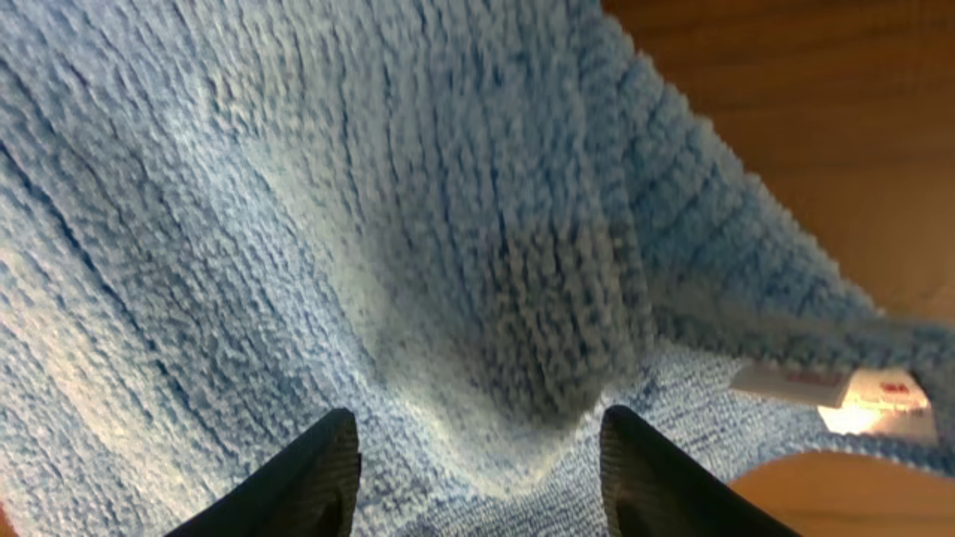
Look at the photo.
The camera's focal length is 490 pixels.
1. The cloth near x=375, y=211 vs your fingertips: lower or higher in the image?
The cloth near x=375, y=211 is higher in the image.
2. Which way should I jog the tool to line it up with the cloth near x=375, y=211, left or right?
Pretty sure it's left.
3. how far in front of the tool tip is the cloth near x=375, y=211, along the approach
I'd say 3.0 centimetres.
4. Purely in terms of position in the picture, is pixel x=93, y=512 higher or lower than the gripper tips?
In the picture, pixel x=93, y=512 appears lower than the gripper tips.
